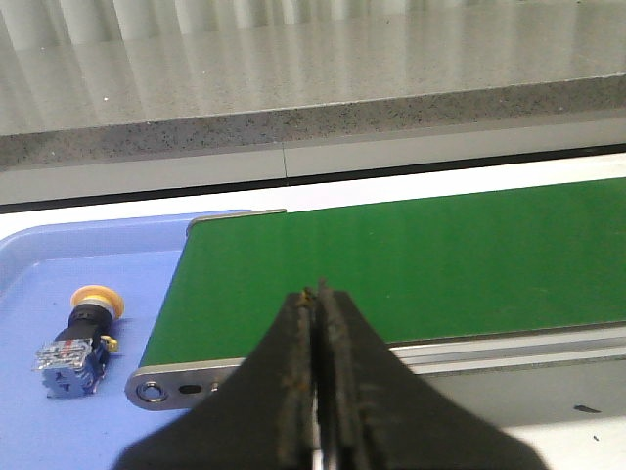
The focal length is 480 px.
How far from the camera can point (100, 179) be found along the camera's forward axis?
22.04 inches

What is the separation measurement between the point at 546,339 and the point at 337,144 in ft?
1.142

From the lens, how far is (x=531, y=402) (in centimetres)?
27.0

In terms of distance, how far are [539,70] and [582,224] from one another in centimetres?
29.7

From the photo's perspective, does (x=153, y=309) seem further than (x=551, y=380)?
Yes

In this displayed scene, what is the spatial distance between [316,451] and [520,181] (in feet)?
1.361

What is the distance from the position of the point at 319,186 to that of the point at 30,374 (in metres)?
0.331

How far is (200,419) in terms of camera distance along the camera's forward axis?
0.214 ft

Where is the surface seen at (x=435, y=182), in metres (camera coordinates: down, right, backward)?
(-0.034, 0.135, -0.531)

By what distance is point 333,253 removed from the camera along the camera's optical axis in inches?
12.71

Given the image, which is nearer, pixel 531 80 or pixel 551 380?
pixel 551 380

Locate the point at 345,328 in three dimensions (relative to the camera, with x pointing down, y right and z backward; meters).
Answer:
(0.023, 0.006, -0.096)

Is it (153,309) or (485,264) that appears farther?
(153,309)

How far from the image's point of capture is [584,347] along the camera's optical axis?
247 millimetres

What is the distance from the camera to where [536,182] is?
0.499m

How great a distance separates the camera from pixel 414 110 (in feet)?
1.741

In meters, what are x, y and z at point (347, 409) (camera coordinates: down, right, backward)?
(0.030, 0.005, -0.073)

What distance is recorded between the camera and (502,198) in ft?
1.186

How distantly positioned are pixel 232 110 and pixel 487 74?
295mm

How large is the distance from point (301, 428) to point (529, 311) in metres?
0.223

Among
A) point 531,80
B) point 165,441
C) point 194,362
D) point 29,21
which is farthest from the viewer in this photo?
point 29,21

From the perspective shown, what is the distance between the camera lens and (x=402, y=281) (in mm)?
290

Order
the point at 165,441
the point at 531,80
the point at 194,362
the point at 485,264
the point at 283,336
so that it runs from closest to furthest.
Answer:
the point at 165,441, the point at 283,336, the point at 194,362, the point at 485,264, the point at 531,80
